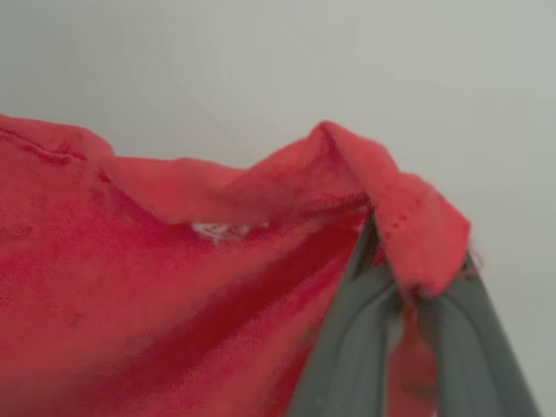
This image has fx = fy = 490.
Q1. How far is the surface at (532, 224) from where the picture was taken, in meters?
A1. In this image, the depth of the surface at (532, 224) is roughly 0.300 meters.

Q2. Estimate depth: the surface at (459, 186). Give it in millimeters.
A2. The surface at (459, 186) has a depth from the camera of 312 millimeters.

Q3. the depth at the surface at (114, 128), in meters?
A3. The surface at (114, 128) has a depth from the camera of 0.417 meters.

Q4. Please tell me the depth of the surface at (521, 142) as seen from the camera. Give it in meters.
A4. The surface at (521, 142) sits 0.282 meters from the camera.

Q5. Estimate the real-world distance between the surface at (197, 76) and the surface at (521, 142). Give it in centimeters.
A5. A straight line from the surface at (197, 76) to the surface at (521, 142) would be 23.1 centimeters long.

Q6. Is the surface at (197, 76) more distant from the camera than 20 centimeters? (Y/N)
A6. Y

